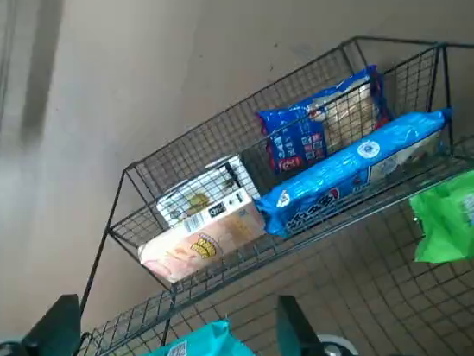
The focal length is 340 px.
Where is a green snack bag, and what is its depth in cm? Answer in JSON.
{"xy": [444, 207], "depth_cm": 19.3}
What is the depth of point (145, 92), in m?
0.567
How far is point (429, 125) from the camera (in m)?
0.356
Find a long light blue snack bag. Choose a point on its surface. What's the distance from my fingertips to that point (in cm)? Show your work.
Where the fingertips would meet: pixel (180, 298), depth ≈ 15.6 cm
Long light blue snack bag: pixel (293, 203), depth ≈ 38.2 cm
Forward = object depth - fingertip depth = 38.2 - 15.6 = 22.6 cm
Right of the fingertips ≈ 11.6 cm
Down from the fingertips ≈ -2.9 cm
Distance = √(forward² + right² + down²) = √(22.6² + 11.6² + (-2.9)²) = 25.6 cm
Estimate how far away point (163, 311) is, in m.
0.224
